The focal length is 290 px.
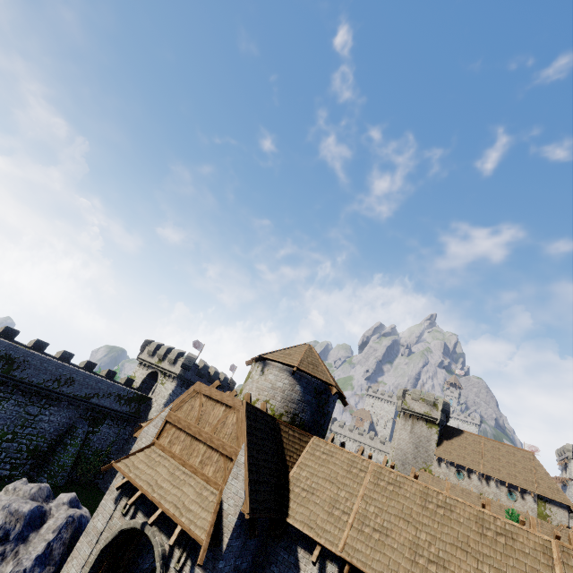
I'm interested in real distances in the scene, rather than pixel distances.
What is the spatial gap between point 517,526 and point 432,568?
11.3 ft

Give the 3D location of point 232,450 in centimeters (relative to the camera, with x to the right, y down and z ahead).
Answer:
(-208, 630, 1098)

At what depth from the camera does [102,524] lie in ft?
37.7

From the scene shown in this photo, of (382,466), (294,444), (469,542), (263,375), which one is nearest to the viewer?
(469,542)

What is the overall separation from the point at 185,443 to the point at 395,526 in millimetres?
8640

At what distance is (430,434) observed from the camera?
45.8m

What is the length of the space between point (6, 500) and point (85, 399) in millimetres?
21766

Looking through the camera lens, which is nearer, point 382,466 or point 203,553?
point 203,553

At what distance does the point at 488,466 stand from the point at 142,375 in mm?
51392

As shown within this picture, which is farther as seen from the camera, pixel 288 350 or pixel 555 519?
pixel 555 519

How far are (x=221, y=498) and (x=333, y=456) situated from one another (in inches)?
217

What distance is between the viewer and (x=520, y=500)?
3772cm

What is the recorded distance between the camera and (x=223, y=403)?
12469 millimetres

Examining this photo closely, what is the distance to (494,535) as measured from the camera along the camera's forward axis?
979cm

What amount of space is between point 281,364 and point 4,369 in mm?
26859

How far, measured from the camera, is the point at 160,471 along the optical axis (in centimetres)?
1139

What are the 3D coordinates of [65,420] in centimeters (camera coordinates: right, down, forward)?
(-2341, 1420, 3039)

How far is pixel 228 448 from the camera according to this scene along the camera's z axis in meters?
11.1

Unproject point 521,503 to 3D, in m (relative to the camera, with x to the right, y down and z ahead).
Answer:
(30.81, 28.47, 37.56)

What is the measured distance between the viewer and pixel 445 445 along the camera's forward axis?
44.9m

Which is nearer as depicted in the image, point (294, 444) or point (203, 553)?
point (203, 553)

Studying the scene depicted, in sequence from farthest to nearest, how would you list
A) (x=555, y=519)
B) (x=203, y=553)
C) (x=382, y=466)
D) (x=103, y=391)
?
(x=555, y=519)
(x=103, y=391)
(x=382, y=466)
(x=203, y=553)

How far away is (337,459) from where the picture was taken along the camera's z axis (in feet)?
42.9
